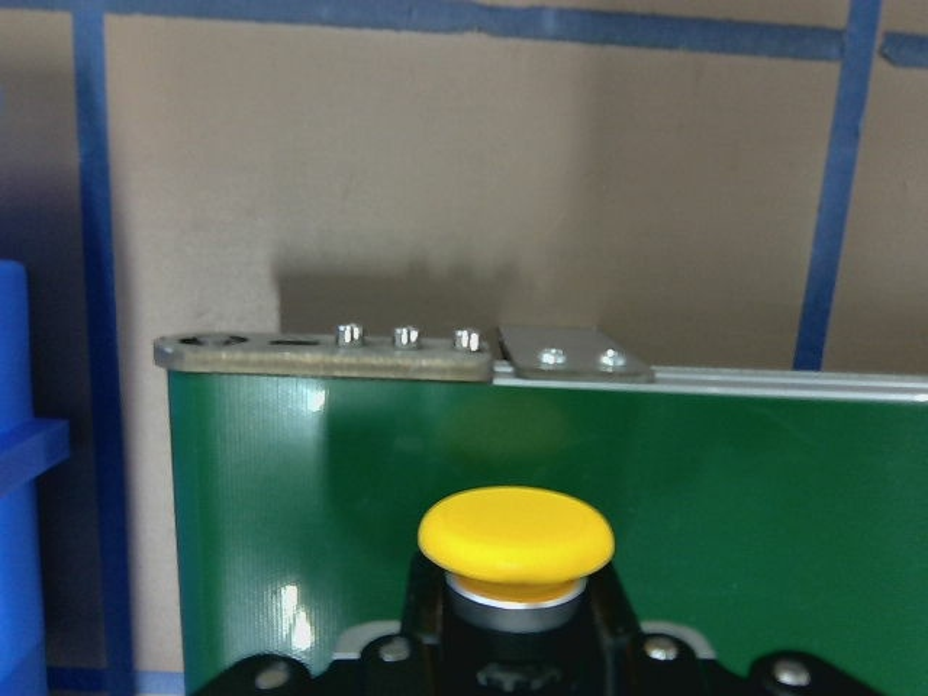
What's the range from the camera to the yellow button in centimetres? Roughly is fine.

roughly 13 centimetres

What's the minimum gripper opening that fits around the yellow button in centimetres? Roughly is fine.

roughly 4 centimetres

